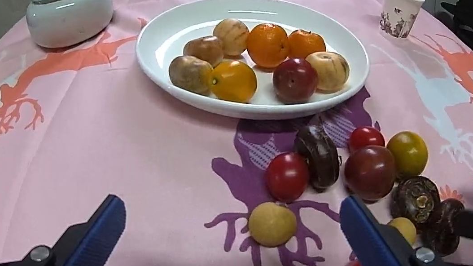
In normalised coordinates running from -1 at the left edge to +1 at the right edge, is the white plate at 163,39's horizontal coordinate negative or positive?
Negative.

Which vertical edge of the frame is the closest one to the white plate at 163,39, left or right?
Left.

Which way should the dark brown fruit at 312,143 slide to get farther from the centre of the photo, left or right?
Right.

